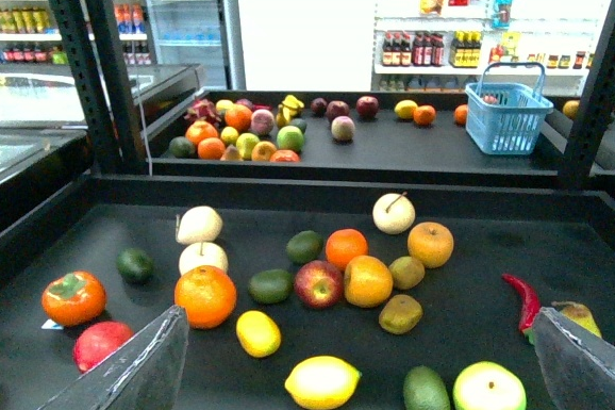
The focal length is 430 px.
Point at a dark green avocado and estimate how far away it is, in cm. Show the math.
Pixel: (425, 398)
Endpoints: (405, 403), (448, 396)
Size in pixels = sqrt((448 - 405)^2 + (403 - 396)^2) = 44 px
True size: about 5.5 cm
Depth = focal length * true size / size in pixels = 430 * 5.5 / 44 = 53.8 cm
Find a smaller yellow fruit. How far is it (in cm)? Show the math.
Pixel: (259, 332)
Endpoints: (239, 316), (275, 352)
Size in pixels = sqrt((275 - 239)^2 + (352 - 316)^2) = 51 px
True size: about 7.7 cm
Depth = focal length * true size / size in pixels = 430 * 7.7 / 51 = 64.9 cm
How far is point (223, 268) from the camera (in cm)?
76.4
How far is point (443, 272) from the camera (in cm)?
82.4
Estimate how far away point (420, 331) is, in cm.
68.2
